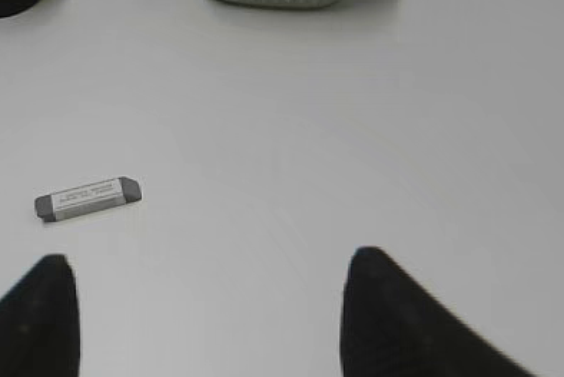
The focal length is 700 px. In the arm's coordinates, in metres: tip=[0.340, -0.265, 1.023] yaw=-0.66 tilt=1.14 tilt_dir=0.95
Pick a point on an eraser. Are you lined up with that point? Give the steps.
Eraser: at (106, 194)
Going straight down, the gripper lands: below the image
Error right in the image ~ -0.081 m
Error up in the image ~ 0.208 m
Image right, in the arm's axes = (cos(yaw), sin(yaw)) = (cos(-0.66), sin(-0.66)) = (0.790, -0.613)
Image up, in the arm's axes = (-sin(yaw), cos(yaw)) = (0.613, 0.790)
Move = error right * image right + error up * image up = -0.081 * (0.790, -0.613) + 0.208 * (0.613, 0.790) = (0.064, 0.214) m
Target = tip + move = (0.340, -0.265) + (0.064, 0.214) = (0.404, -0.051) m
Distance to move = sqrt(0.064**2 + 0.214**2) = 0.223 m
Lined up (within 0.02 m)? 0.223 >= 0.02, so no
